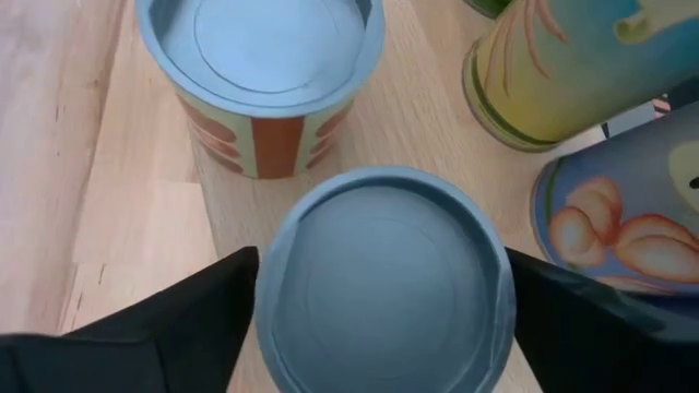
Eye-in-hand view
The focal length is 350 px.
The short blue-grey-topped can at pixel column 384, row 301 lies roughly 2 centimetres from the fingertips.
